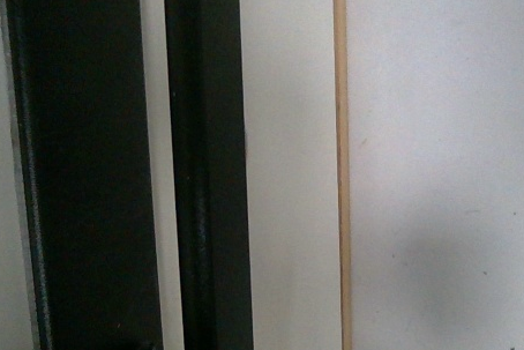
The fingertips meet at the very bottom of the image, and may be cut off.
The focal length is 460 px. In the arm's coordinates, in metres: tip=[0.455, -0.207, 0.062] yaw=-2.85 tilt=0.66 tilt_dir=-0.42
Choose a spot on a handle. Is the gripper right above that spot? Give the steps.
Handle: at (210, 248)
Going straight down, the gripper lands at: (448, 267)
Gap right in the image ≈ -0.011 m
Gap up in the image ≈ 0.022 m
Image right, in the arm's axes = (cos(yaw), sin(yaw)) = (cos(-2.85), sin(-2.85)) = (-0.958, -0.287)
Image up, in the arm's axes = (-sin(yaw), cos(yaw)) = (0.287, -0.958)
Move = gap right * image right + gap up * image up = -0.011 * (-0.958, -0.287) + 0.022 * (0.287, -0.958) = (0.017, -0.018) m
Target = tip + move = (0.455, -0.207) + (0.017, -0.018) = (0.472, -0.225) m
Distance to move = sqrt(0.017^2 + (-0.018)^2) = 0.025 m
Lined up (within 0.02 m)? 0.025 >= 0.02, so no
